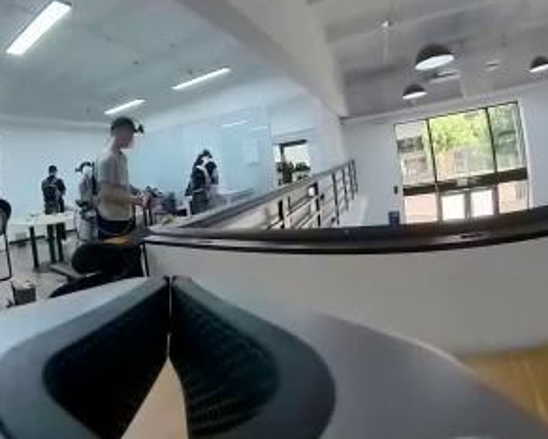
- How far off is the spot at pixel x=270, y=168 from the spot at pixel x=42, y=16?
(A) 4.59 metres
(B) 2.49 metres
- A
- Based on this photo, what's the distance between the spot at pixel x=375, y=2 and the spot at pixel x=38, y=10?
(A) 2.84 metres
(B) 5.44 metres
(C) 1.48 metres
- B
- Estimate the true distance between the spot at pixel x=117, y=42 and the spot at pixel x=371, y=311.
(A) 2.79 metres
(B) 5.32 metres
(C) 10.16 metres
- B
- Depth to the spot at pixel x=38, y=10, please.
(A) 2.23 metres
(B) 4.15 metres
(C) 0.65 metres
(D) 1.20 metres
- A
